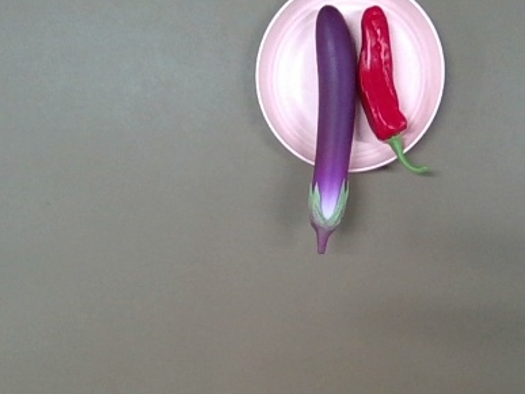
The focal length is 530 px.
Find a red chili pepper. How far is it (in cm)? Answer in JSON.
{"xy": [385, 118], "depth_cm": 54.5}
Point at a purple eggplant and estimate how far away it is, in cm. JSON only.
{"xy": [335, 49], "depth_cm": 52.6}
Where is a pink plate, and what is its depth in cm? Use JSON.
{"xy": [286, 80], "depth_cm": 57.3}
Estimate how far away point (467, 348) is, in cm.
63.3
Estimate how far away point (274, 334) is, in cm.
64.0
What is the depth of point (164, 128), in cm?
59.7
